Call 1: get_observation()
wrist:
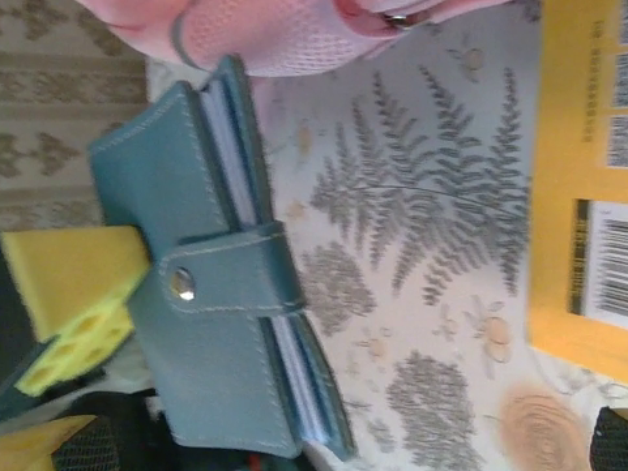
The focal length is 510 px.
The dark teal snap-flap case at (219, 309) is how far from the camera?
About 139 mm
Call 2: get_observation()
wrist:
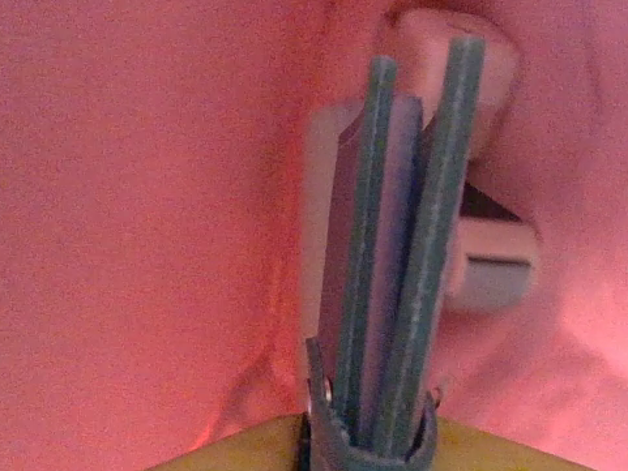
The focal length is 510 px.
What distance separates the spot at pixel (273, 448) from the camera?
About 76 mm
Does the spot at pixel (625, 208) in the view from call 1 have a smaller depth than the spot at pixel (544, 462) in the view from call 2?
No
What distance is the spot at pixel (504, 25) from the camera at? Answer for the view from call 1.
About 167 mm
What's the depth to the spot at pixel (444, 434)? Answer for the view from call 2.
About 78 mm
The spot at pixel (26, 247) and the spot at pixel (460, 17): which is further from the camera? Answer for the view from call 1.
The spot at pixel (460, 17)
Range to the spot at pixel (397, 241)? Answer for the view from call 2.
About 63 mm
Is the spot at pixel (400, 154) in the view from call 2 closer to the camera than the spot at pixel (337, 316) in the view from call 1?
Yes
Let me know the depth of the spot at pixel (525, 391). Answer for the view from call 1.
About 178 mm
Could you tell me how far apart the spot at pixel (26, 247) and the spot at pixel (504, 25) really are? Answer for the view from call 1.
About 165 mm
